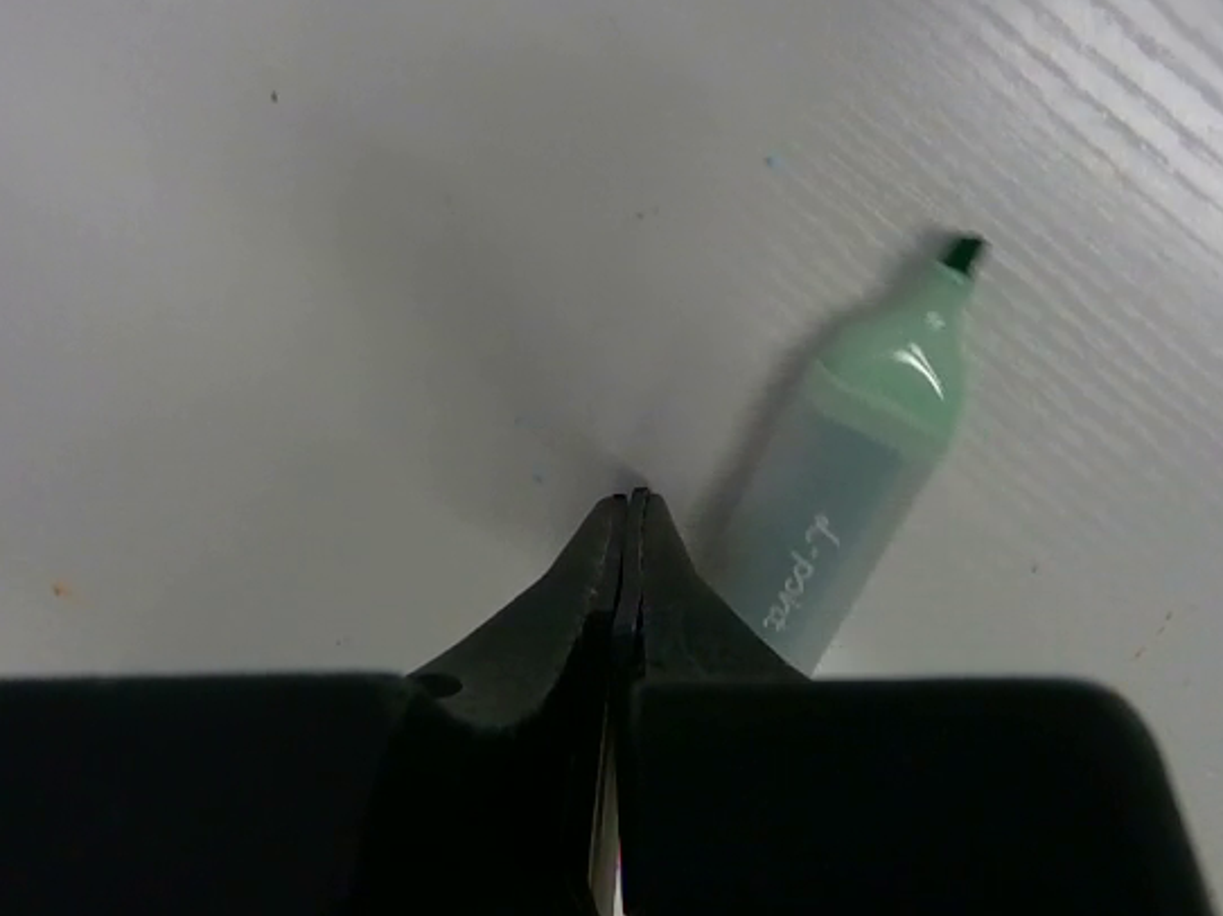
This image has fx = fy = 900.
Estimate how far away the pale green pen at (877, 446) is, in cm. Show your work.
Real span ~ 2.5 cm
Endpoints: (795, 397), (928, 477)
Apparent span = sqrt((928 - 795)**2 + (477 - 397)**2) = 155 px
Distance from the camera = focal length * real span / apparent span = 900 * 2.5 / 155 = 14.5 cm
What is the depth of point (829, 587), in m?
0.148
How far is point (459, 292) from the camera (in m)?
0.144
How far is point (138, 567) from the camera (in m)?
0.169
